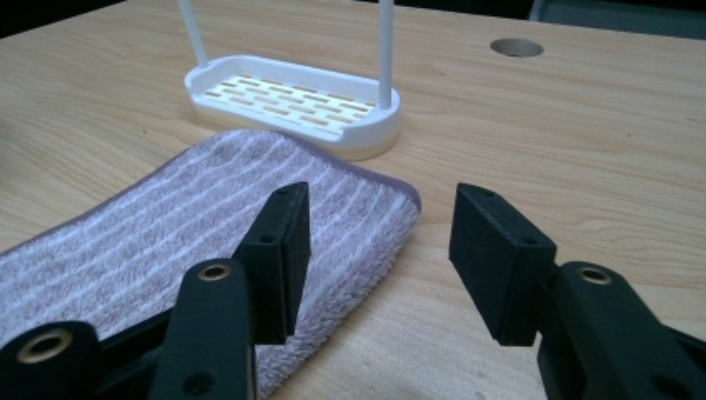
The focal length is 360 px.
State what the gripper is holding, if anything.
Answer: The gripper isn't holding anything; its jaws are open and empty.
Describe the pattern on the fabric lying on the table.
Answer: Light and greyish-purple stripes
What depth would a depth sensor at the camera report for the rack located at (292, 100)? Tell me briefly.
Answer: 27.1 cm.
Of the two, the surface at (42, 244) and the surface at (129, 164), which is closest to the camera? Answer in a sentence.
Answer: I'd say the surface at (42, 244).
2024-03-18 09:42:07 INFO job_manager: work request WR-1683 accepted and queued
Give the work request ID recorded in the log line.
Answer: WR-1683
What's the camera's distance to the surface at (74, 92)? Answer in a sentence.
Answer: It's about 32.0 cm away.
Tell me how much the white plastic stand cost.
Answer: I can't tell what the white stand cost from the photo.
